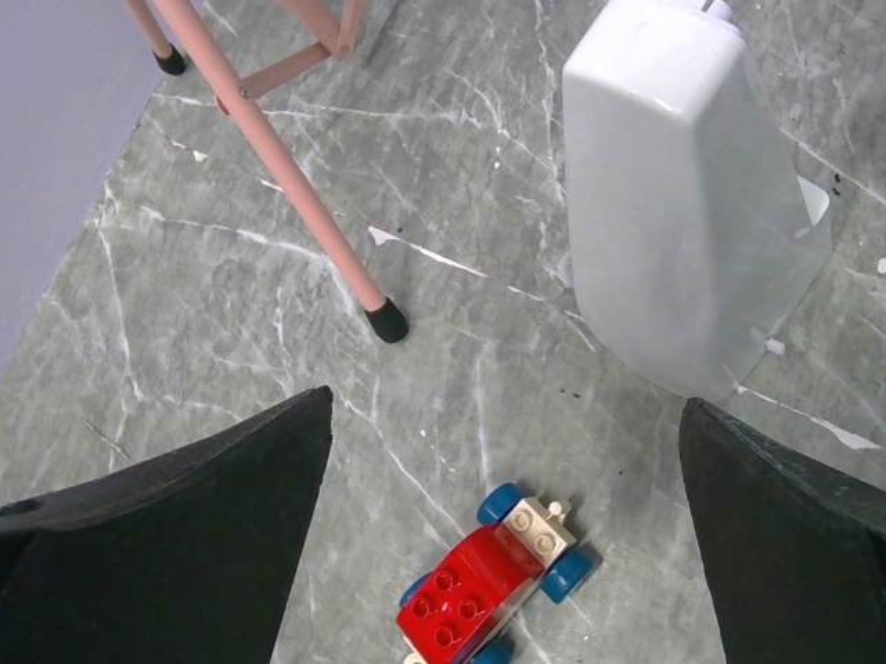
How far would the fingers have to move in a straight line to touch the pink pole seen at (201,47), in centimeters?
Roughly 23.0 centimeters.
